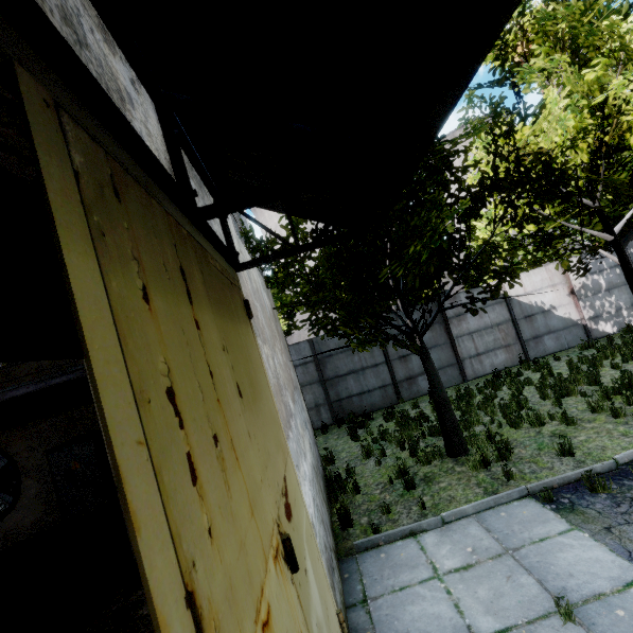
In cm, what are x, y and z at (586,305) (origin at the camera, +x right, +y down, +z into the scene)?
(1179, -44, 1497)

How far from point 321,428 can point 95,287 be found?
42.8 ft

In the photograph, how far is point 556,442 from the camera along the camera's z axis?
21.5 ft

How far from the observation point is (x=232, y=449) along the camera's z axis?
1.59 meters

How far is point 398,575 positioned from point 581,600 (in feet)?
6.90

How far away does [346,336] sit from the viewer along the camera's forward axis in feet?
31.2

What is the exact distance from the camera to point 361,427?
40.0 feet

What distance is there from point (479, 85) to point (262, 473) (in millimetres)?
10503

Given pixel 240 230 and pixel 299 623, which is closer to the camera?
pixel 299 623

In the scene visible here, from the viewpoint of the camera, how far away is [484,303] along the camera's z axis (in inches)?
279

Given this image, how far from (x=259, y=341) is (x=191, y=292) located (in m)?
2.29

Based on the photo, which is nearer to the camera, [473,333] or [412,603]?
[412,603]

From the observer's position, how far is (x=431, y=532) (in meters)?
5.41

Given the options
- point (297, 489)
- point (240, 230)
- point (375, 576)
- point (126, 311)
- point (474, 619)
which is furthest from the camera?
point (240, 230)

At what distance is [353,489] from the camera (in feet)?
24.5

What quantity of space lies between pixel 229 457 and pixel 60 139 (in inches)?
50.8

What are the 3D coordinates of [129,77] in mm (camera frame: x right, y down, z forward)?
(-1050, -1337, 1908)

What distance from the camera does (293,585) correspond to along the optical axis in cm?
192

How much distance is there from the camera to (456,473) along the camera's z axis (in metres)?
7.05

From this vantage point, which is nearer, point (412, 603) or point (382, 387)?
point (412, 603)

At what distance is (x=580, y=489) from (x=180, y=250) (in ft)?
22.3

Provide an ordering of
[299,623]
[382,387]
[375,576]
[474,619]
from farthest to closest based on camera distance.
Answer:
1. [382,387]
2. [375,576]
3. [474,619]
4. [299,623]

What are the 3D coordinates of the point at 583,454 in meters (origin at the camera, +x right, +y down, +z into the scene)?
(4.96, 2.57, 6.34)
